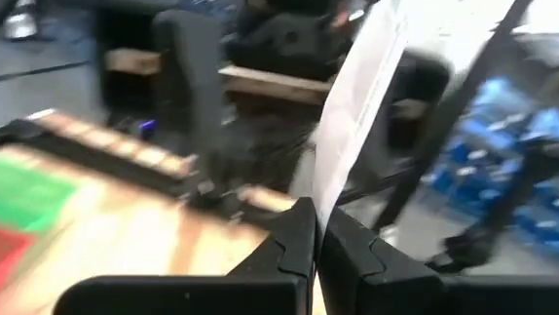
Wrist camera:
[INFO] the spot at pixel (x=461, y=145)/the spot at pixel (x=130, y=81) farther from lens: the spot at pixel (x=461, y=145)
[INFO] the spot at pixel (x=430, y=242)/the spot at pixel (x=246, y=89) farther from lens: the spot at pixel (x=430, y=242)
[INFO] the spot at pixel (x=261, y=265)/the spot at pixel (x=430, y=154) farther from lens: the spot at pixel (x=430, y=154)
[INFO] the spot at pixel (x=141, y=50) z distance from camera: 6.1 inches
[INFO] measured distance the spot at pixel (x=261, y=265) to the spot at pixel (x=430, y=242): 142.7 inches
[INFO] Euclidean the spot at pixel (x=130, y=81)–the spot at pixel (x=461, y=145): 187.2 inches
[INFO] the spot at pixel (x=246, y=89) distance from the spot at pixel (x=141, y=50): 2.1 inches
